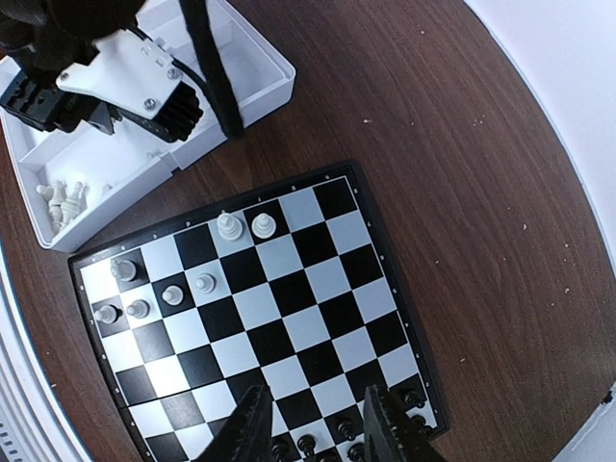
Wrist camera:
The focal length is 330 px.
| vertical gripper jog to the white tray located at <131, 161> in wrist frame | up by 0.036 m |
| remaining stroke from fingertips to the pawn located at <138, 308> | 0.124 m |
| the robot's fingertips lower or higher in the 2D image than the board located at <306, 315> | lower |
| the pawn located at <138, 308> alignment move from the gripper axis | left by 0.143 m / down by 0.065 m |
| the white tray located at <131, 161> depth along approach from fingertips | 0.213 m |
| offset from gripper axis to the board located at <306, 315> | left by 0.007 m / down by 0.083 m |
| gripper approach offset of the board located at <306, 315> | 0.149 m |
